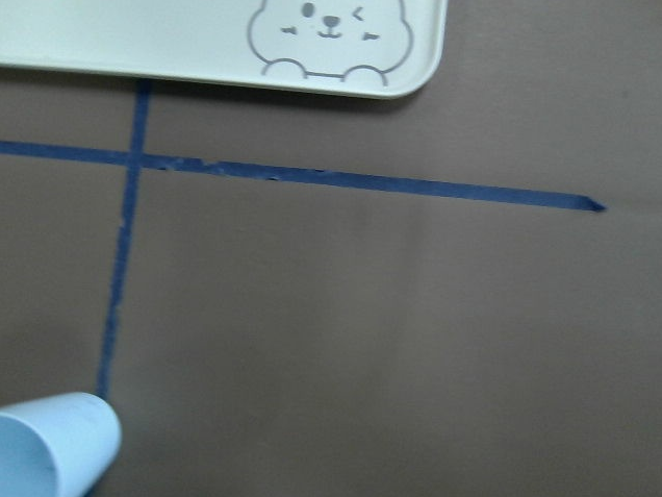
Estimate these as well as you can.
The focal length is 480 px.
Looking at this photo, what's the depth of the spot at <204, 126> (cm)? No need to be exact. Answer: 33 cm
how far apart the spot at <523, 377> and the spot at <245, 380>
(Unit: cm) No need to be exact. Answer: 19 cm
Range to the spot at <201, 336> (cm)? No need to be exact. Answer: 33 cm
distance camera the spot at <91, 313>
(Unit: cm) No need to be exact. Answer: 33 cm
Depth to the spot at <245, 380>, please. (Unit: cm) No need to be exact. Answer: 33 cm
